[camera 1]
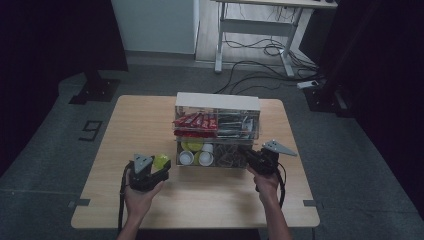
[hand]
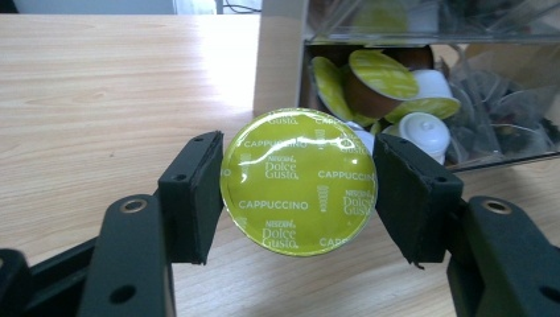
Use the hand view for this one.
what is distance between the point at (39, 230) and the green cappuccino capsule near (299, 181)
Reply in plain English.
The vector from the point at (39, 230) to the green cappuccino capsule near (299, 181) has a length of 21.0 centimeters.
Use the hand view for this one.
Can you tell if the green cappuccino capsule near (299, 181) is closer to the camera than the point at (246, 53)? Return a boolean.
True
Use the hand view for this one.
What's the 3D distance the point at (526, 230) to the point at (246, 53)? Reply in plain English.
A straight line from the point at (526, 230) to the point at (246, 53) would be 38.4 centimeters long.
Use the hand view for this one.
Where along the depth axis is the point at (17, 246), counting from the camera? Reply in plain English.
Seen from the camera, the point at (17, 246) lies at a depth of 18.9 centimeters.
